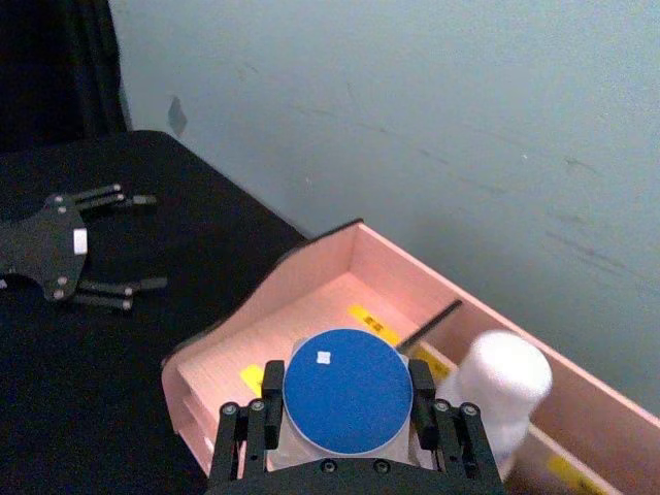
(1) For the log: distance between the surface at column 76, row 150 and the surface at column 428, row 237? No need to be exact. Use a full sentence.
Solution: Going straight from the surface at column 76, row 150 to the surface at column 428, row 237 covers 24 in.
(2) For the log: distance between the surface at column 431, row 262 and the surface at column 174, row 25? No need to be exact. Use a full sentence.
Solution: Going straight from the surface at column 431, row 262 to the surface at column 174, row 25 covers 21 in.
(3) For the log: distance between the surface at column 116, row 249 and the surface at column 236, row 286? No need to be exact. Use a full sentence.
Solution: Going straight from the surface at column 116, row 249 to the surface at column 236, row 286 covers 6 in.
(4) Please report the distance between the lens and the surface at column 431, row 262. No need to be exact. Use a full sentence.
Solution: The estimated depth of the surface at column 431, row 262 from the camera is 17 in.
(5) Depth to the surface at column 116, row 249, please. No need to be exact. Use a full sentence.
Solution: The surface at column 116, row 249 lies at roughly 19 in from the camera.
(6) Report the depth value at the surface at column 174, row 25. No need to be exact. Use a full sentence.
Solution: The surface at column 174, row 25 sits 24 in from the camera.
